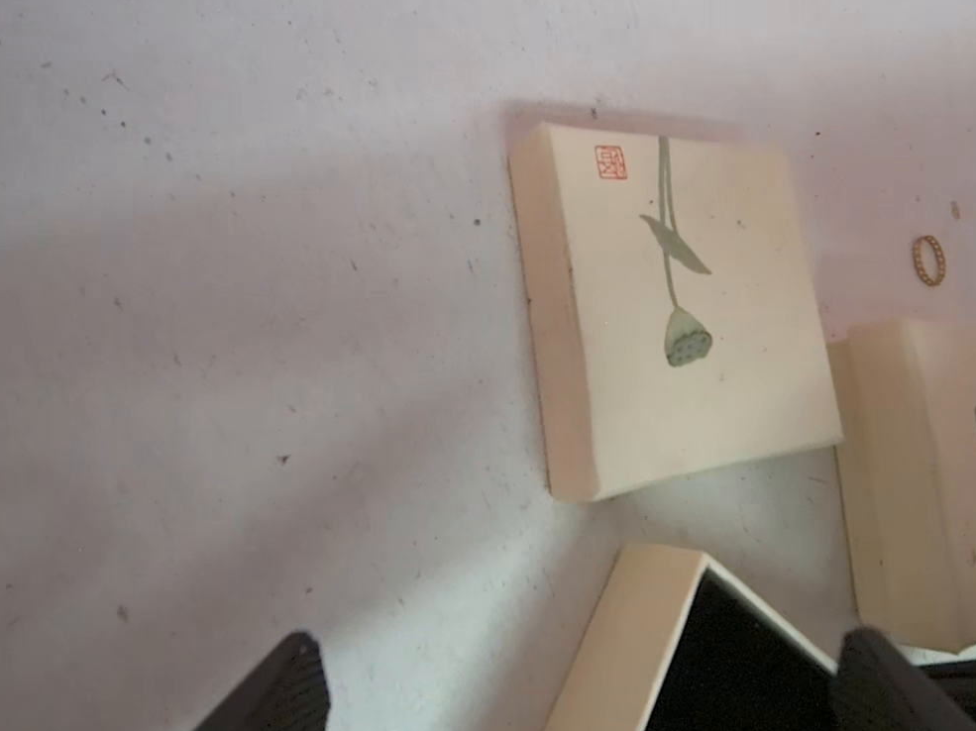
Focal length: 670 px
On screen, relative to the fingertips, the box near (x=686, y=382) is higher.
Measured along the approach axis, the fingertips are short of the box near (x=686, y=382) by 0.081m.
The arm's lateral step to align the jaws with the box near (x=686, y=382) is 0.028m to the right.
